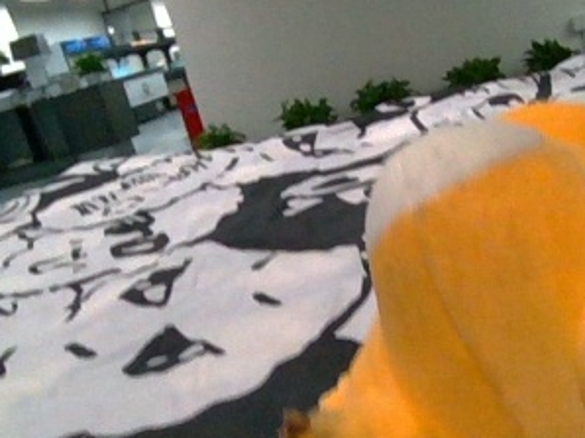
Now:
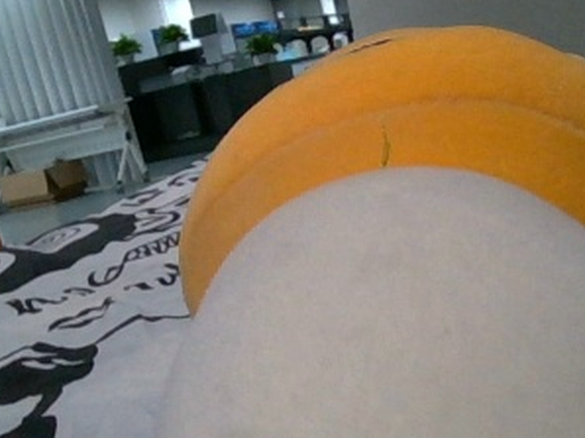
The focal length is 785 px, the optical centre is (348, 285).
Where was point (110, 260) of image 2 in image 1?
out of view
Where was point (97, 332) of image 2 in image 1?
out of view
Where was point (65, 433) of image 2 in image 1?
out of view
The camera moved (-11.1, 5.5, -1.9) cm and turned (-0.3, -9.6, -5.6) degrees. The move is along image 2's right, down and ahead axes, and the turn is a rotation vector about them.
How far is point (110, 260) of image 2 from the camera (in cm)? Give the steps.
Match in image 1: out of view, so can't triangulate
Estimated depth: about 81.1 cm
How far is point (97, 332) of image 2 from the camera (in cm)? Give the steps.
Match in image 1: out of view, so can't triangulate
Estimated depth: about 56.3 cm
